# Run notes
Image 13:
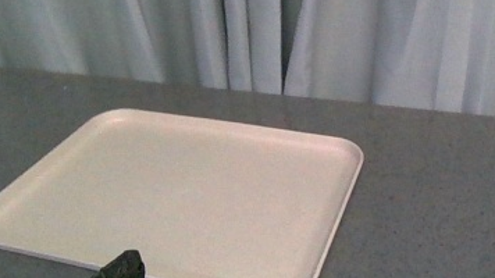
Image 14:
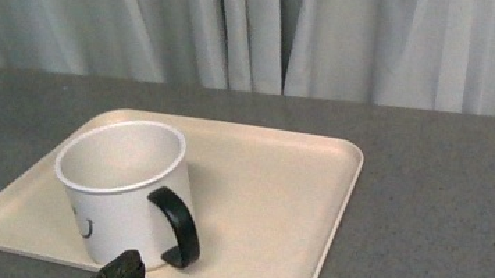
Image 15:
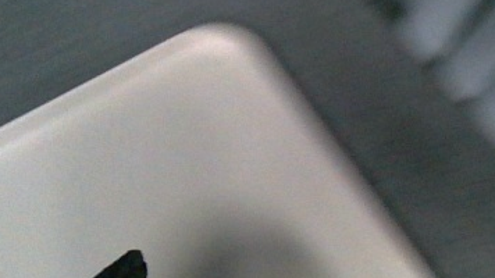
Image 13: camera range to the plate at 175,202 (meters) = 0.507
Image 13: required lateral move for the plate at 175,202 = left
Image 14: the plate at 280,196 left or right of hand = left
